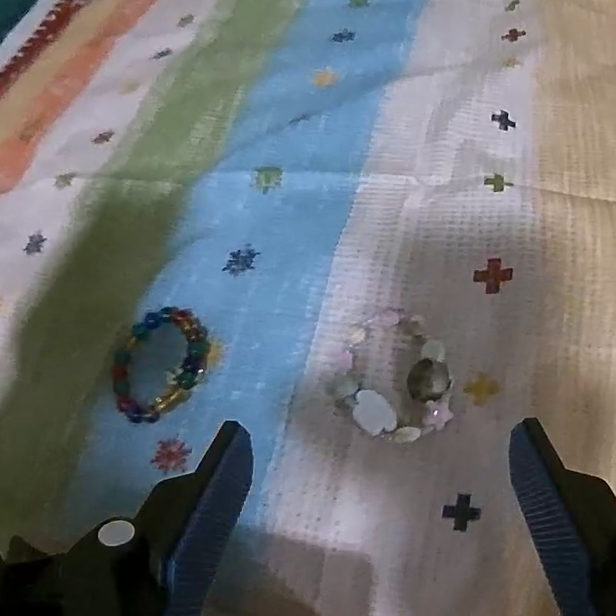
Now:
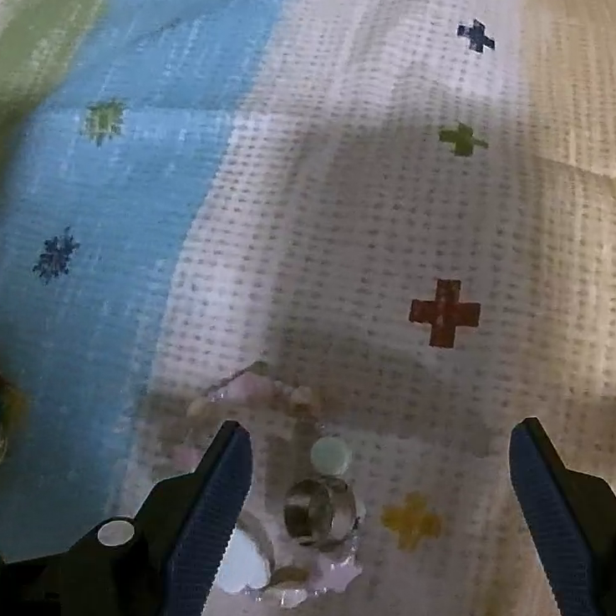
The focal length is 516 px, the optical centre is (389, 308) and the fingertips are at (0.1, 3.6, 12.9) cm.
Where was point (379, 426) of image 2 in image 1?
[459, 338]
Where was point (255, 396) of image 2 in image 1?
[387, 325]
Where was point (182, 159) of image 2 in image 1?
[328, 201]
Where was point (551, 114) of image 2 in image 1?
[552, 164]
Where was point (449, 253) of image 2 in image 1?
[493, 245]
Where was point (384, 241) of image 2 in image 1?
[456, 241]
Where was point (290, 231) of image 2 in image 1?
[401, 237]
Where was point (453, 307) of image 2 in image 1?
[497, 272]
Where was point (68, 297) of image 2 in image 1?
[255, 282]
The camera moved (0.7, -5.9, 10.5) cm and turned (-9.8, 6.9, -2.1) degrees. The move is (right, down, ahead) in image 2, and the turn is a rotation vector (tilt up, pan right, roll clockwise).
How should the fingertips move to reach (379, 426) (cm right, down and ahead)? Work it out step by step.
Same point in image 1: (459, 338)
Lens distortion: small
Without the rotation = (459, 338) rotated by (9.8, -6.9, 2.1) degrees = (397, 251)
Parallax in y = 251 - 426 = -175 px
Pixels from centre = 251 - 308 = -57 px
Depth = (focal length * move down - pixels from centre * move ahead) / parallax = (516 * (-5.9) - (-57) * 10.5) / (-175) = (-3044.4 - (-598.5)) / (-175) = -2445.9 / (-175) = 14.0 cm
Right of the camera = (x - centre x) * depth / focal length = (379 - 389) * 14.0 / 516 = -0.3 cm
Down from the camera = (y - centre y) * depth / focal length = (426 - 308) * 14.0 / 516 = 3.2 cm
Offset = (right, down, depth) - fingertips = (-0.3, 3.2, 14.0) - (0.1, 3.6, 12.9) = (-0.4, -0.4, 1.1) cm
Would closing now pinch that exact spot? maybe
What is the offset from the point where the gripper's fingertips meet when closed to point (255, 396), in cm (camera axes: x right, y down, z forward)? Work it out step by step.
Same point in image 1: (387, 325)
Lens distortion: small
Without the rotation = (387, 325) rotated by (9.8, -6.9, 2.1) degrees = (325, 235)
Parallax in y = 235 - 396 = -161 px
Pixels from centre = 235 - 308 = -73 px
Depth = (focal length * move down - pixels from centre * move ahead) / parallax = (516 * (-5.9) - (-73) * 10.5) / (-161) = (-3044.4 - (-766.5)) / (-161) = -2277.9 / (-161) = 14.1 cm
Right of the camera ≈ -3.8 cm
Down from the camera ≈ 2.5 cm
Offset = (right, down, depth) - fingertips = (-3.8, 2.5, 14.1) - (0.1, 3.6, 12.9) = (-3.9, -1.1, 1.2) cm
Would closing now pinch that exact spot? maybe
